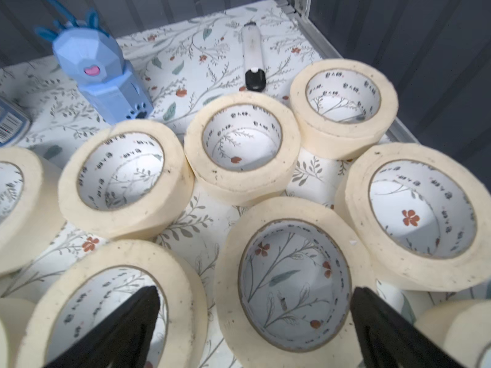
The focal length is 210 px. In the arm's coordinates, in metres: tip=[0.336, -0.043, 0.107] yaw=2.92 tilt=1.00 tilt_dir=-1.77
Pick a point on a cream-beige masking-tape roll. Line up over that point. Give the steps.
Cream-beige masking-tape roll: at (293, 263)
Spot straight below the gripper: (261, 304)
Error right in the picture ~ 0.029 m
Error up in the picture ~ 0.030 m
Picture right, in the arm's axes = (cos(yaw), sin(yaw)) = (cos(2.92), sin(2.92)) = (-0.976, 0.220)
Picture up, in the arm's axes = (-sin(yaw), cos(yaw)) = (-0.220, -0.976)
Move = error right * picture right + error up * picture up = 0.029 * (-0.976, 0.220) + 0.030 * (-0.220, -0.976) = (-0.035, -0.023) m
Target = tip + move = (0.336, -0.043) + (-0.035, -0.023) = (0.301, -0.066) m
Length of the move = sqrt((-0.035)**2 + (-0.023)**2) = 0.042 m
Lined up before the move (within 0.02 m)? 0.042 >= 0.02, so no
